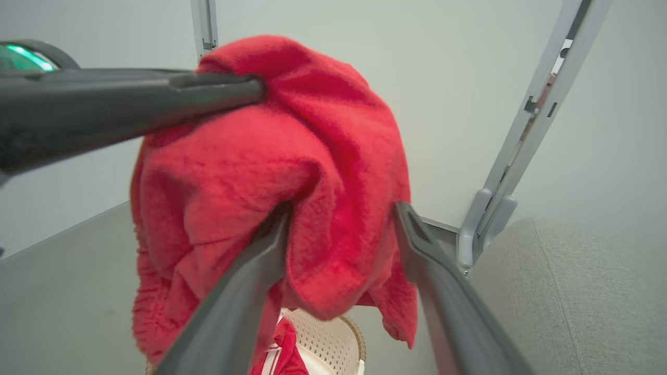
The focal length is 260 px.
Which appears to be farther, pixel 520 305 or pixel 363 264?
pixel 520 305

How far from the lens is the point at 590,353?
0.780 ft

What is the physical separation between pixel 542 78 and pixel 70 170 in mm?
1148

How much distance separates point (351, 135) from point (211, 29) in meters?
0.996

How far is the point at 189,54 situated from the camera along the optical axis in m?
0.753

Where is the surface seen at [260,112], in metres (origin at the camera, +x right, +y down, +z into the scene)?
(-0.027, -0.028, 0.097)

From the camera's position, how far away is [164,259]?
93 mm

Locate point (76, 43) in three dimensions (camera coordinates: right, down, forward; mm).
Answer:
(-557, -314, 525)

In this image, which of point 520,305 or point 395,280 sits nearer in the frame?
point 395,280

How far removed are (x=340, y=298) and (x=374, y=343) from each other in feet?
1.796

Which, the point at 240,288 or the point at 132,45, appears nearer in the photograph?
the point at 240,288

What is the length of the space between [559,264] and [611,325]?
10.0cm

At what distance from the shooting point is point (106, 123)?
0.208 feet

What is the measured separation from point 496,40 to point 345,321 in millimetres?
691

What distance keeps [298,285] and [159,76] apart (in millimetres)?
82

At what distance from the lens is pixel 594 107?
55.0 cm

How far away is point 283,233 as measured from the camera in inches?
3.62

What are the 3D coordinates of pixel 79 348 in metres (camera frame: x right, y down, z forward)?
(-0.502, 0.323, 0.478)

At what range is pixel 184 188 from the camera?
81 mm

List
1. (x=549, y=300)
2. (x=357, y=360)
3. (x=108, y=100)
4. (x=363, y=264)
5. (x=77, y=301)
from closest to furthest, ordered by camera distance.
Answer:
(x=108, y=100), (x=363, y=264), (x=549, y=300), (x=357, y=360), (x=77, y=301)

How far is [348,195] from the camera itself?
105 mm

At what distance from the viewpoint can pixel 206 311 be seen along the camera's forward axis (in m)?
0.061

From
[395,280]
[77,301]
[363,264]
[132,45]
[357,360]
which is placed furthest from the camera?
[132,45]
